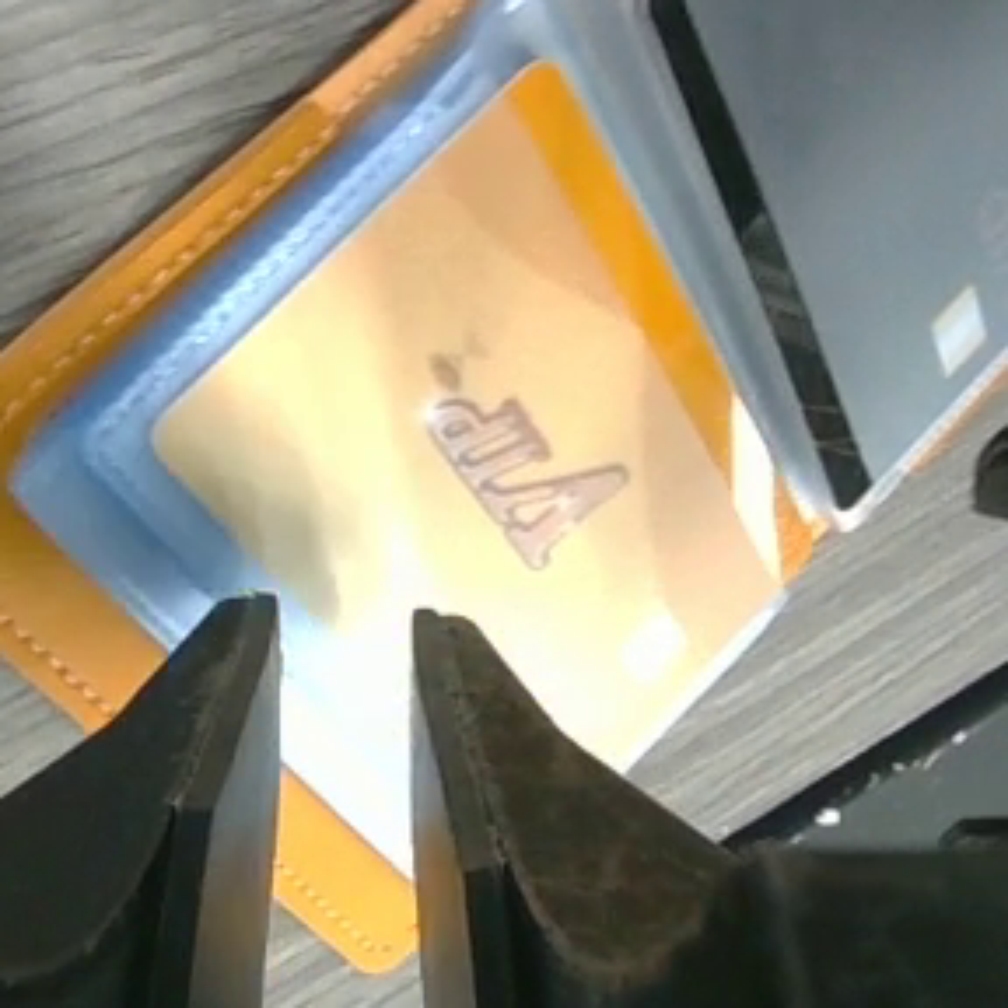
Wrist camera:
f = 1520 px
Camera-to-gold card range? Use cm. Digits only.
Answer: 16.0
Width across the gold card, please. Use cm. Digits only.
Answer: 5.3
